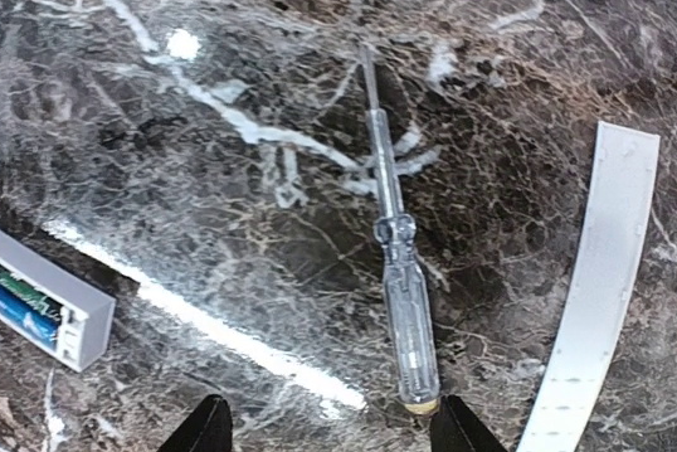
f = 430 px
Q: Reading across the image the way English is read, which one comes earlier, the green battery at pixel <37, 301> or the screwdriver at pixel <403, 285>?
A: The green battery
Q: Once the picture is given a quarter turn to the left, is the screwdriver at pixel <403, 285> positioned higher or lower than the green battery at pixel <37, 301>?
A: Higher
